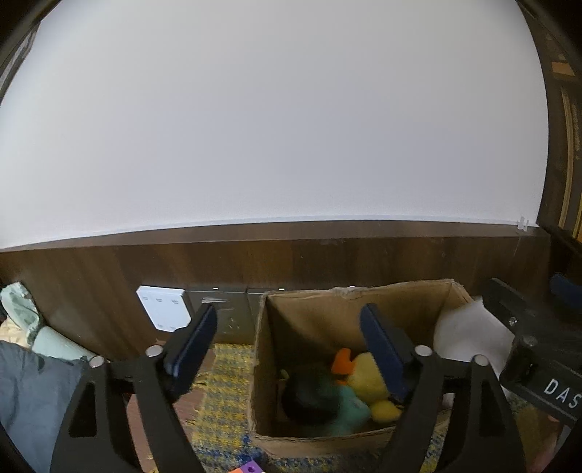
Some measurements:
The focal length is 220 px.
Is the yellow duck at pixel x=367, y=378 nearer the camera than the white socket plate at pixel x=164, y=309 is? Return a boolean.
True
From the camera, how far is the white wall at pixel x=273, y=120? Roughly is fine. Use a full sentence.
The distance from the camera to the white wall at pixel x=273, y=120 is 21 centimeters.
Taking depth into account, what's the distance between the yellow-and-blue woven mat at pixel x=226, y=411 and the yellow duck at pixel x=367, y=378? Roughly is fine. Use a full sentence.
Measured point to point, the yellow-and-blue woven mat at pixel x=226, y=411 and the yellow duck at pixel x=367, y=378 are 19 centimeters apart.
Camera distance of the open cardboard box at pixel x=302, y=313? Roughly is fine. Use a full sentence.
Relative to the camera, the open cardboard box at pixel x=302, y=313 sits at a depth of 24 centimeters.
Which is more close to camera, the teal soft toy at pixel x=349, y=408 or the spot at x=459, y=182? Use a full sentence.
Between the teal soft toy at pixel x=349, y=408 and the spot at x=459, y=182, the lens is nearest to the teal soft toy at pixel x=349, y=408.
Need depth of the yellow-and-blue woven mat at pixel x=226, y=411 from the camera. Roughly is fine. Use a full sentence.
Relative to the camera, the yellow-and-blue woven mat at pixel x=226, y=411 sits at a depth of 24 centimeters.
